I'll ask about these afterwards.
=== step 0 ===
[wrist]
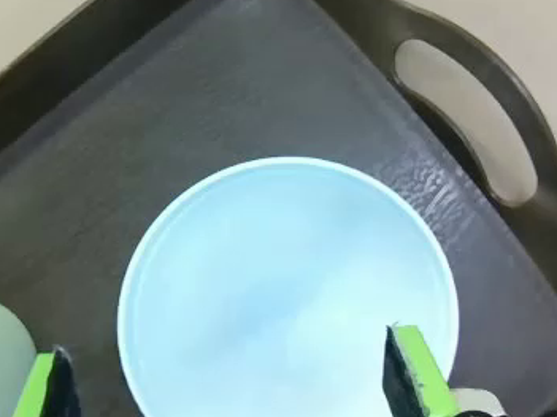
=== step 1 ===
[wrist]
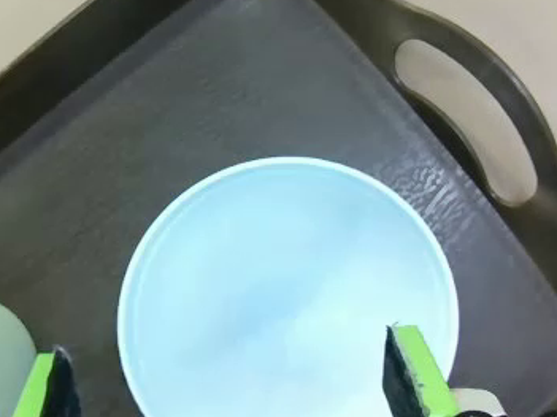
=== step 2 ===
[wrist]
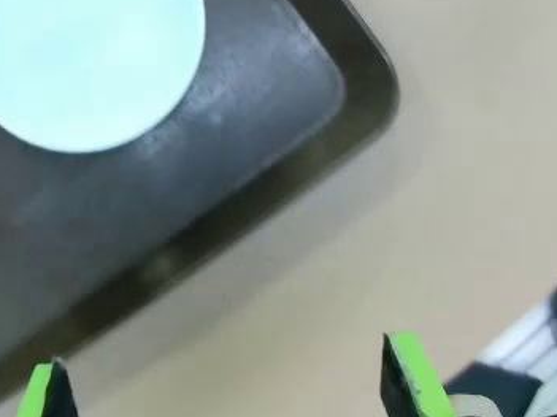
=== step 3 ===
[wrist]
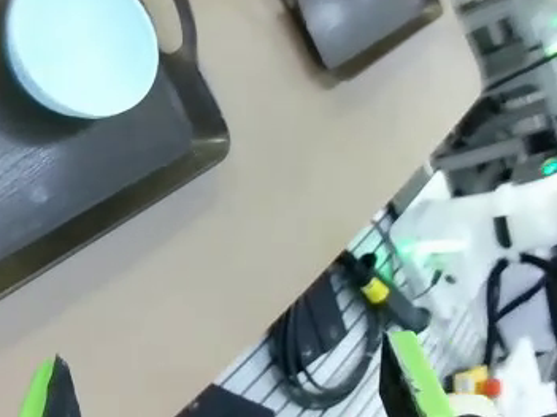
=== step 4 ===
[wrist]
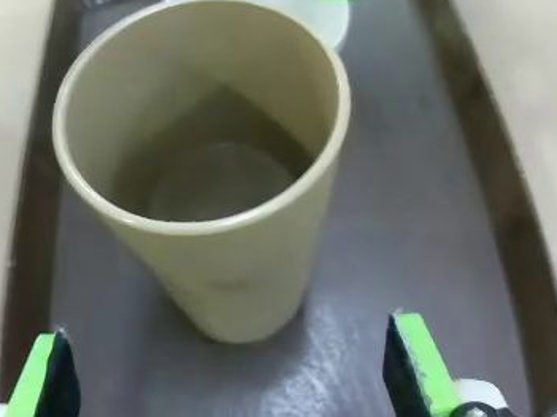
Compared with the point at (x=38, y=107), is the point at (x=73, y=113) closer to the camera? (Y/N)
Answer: Y
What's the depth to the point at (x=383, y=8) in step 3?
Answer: roughly 779 mm
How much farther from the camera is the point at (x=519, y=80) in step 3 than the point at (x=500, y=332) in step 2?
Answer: 1752 mm
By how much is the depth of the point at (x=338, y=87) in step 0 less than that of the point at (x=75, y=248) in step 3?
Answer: 117 mm
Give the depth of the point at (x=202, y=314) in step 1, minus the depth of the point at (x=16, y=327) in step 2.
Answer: -113 mm
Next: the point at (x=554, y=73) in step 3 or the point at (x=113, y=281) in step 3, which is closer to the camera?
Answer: the point at (x=113, y=281) in step 3
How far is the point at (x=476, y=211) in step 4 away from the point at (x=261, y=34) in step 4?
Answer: roughly 194 mm
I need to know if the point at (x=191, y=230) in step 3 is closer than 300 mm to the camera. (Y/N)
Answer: N
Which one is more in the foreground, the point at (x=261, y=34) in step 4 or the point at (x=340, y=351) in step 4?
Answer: the point at (x=261, y=34) in step 4
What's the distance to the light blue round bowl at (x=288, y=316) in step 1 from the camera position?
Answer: roughly 190 mm
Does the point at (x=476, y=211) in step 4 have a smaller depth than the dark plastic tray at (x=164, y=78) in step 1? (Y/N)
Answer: N
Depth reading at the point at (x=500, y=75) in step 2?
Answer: roughly 322 mm
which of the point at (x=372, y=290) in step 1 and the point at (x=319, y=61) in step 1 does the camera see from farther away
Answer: the point at (x=319, y=61) in step 1
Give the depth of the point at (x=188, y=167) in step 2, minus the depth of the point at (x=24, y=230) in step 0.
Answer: 54 mm
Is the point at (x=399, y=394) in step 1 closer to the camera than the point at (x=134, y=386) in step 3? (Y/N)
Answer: Y
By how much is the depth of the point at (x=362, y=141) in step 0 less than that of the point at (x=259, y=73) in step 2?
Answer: 53 mm
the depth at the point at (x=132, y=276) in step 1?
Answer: roughly 187 mm
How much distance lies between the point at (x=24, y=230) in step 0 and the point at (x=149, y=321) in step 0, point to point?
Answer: roughly 97 mm
